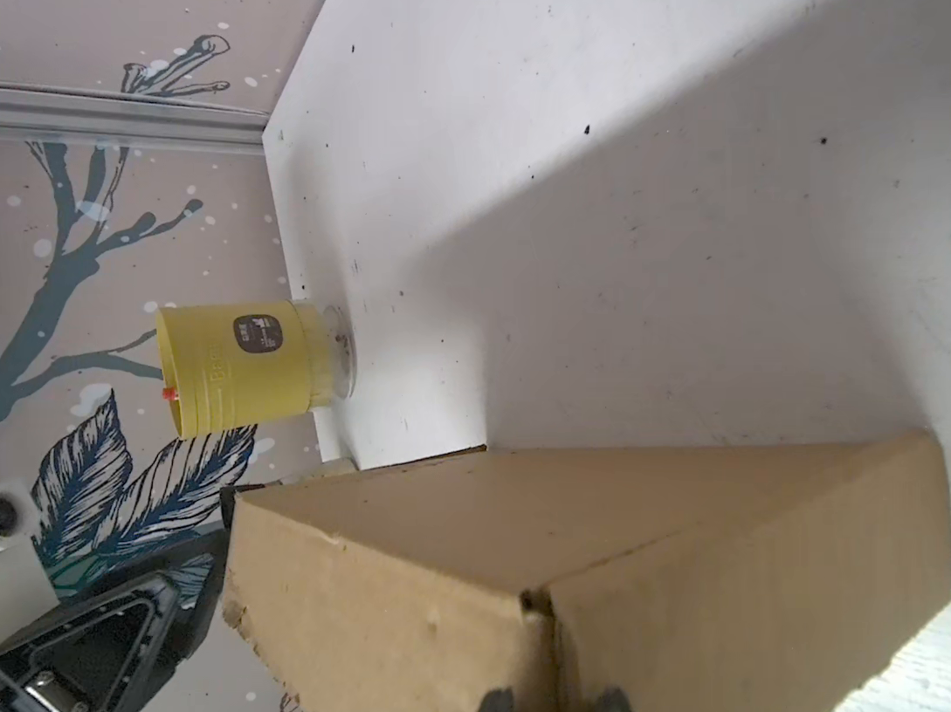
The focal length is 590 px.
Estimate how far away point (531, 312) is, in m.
0.353
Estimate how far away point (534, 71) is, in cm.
31.9
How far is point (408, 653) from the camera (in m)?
0.124
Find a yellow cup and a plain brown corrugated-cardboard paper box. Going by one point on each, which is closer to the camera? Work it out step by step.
Yellow cup: at (258, 360), depth ~ 53.9 cm
Plain brown corrugated-cardboard paper box: at (718, 578), depth ~ 11.7 cm
Depths: 11.7 < 53.9
Closer: plain brown corrugated-cardboard paper box
